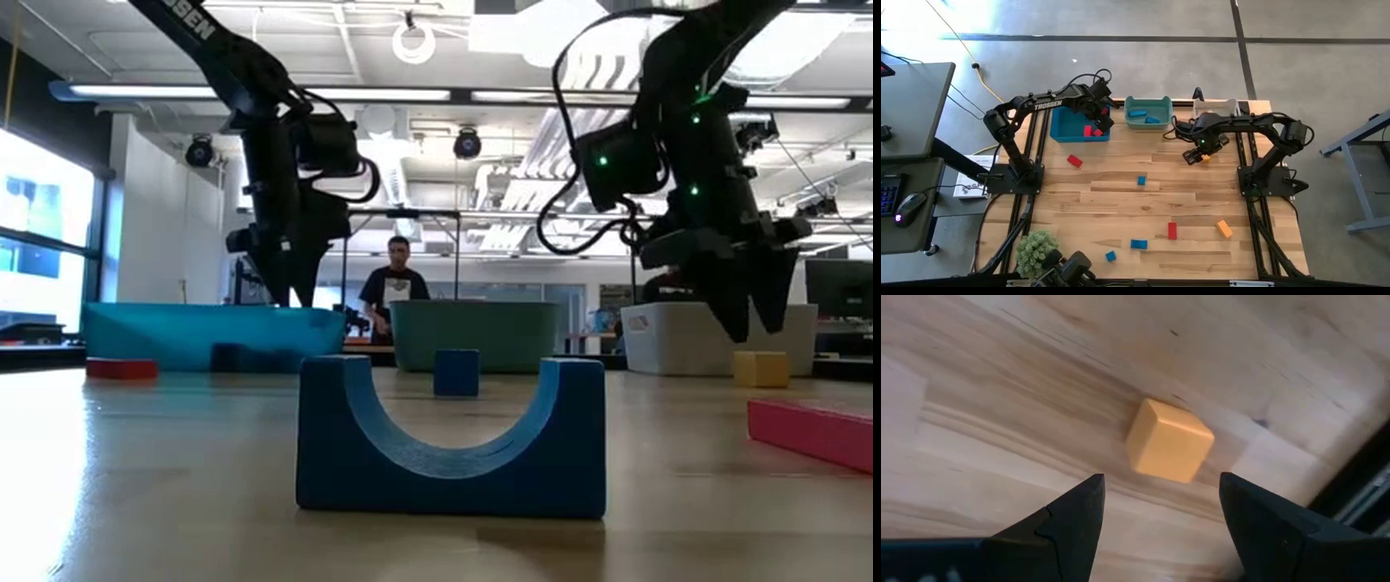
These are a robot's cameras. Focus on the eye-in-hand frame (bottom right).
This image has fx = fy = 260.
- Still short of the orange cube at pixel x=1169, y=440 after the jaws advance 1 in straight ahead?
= No
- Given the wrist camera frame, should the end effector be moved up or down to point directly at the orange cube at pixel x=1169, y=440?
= up
